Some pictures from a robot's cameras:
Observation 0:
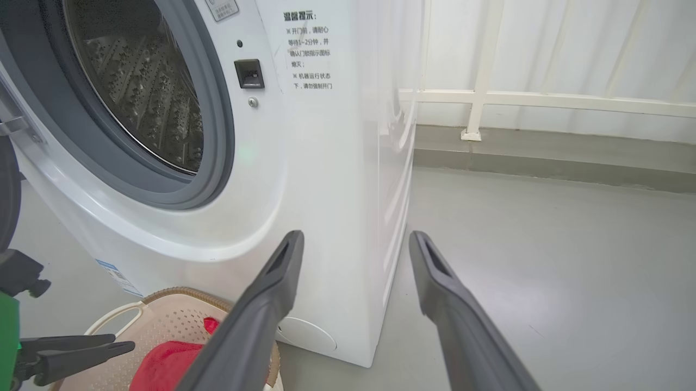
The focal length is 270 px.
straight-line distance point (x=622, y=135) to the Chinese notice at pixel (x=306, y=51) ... 1.325 meters
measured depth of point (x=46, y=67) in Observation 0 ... 0.317 meters
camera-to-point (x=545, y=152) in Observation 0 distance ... 0.910 meters
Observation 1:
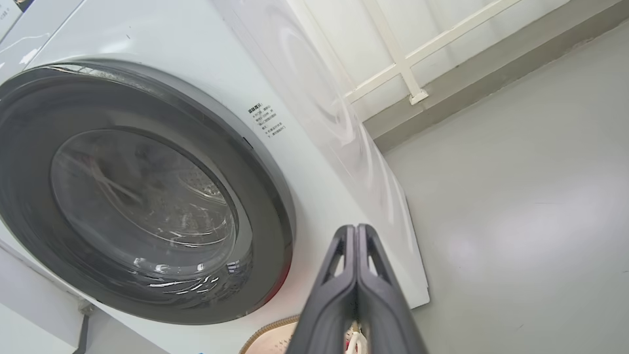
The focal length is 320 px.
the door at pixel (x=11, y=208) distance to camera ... 0.512 meters
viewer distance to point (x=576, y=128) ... 0.711 meters
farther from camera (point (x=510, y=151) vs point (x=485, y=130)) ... point (x=485, y=130)
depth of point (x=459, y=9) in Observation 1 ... 1.148 meters
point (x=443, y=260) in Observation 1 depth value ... 0.663 meters
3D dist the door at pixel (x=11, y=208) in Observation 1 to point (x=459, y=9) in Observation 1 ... 1.362 meters
